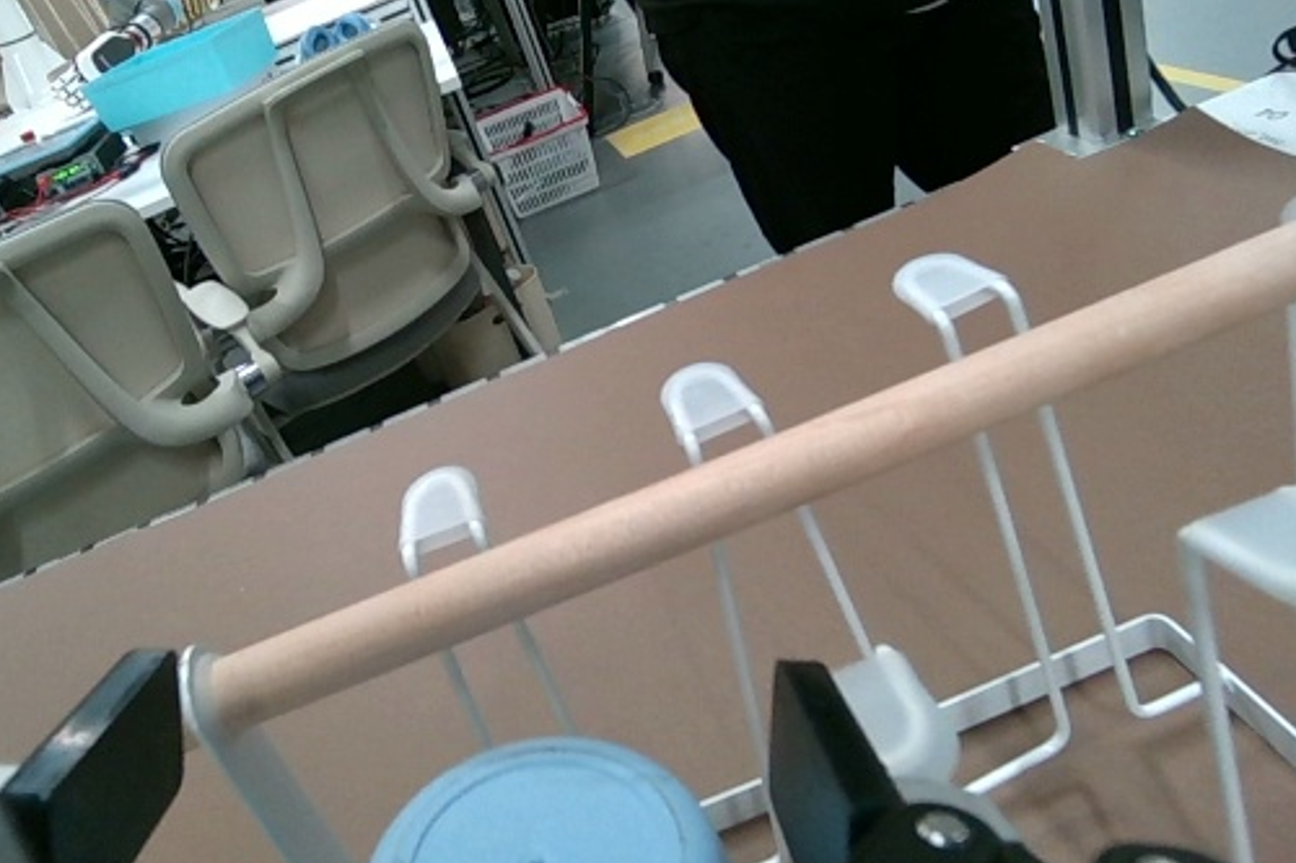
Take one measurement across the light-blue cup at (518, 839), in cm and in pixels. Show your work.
Physical size: about 5.2 cm
Endpoints: (379, 839), (719, 839)
Size in pixels = 719 - 379 = 340 px
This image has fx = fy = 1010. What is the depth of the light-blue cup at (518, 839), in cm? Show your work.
Depth = focal length * physical size / size in pixels = 1010 * 5.2 / 340 = 15.4 cm
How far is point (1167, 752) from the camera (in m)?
0.278
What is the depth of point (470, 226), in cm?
181.0
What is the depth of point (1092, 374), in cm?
17.9
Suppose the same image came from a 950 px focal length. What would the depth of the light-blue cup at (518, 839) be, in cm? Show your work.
Depth = focal length * physical size / size in pixels = 950 * 5.2 / 340 = 14.5 cm
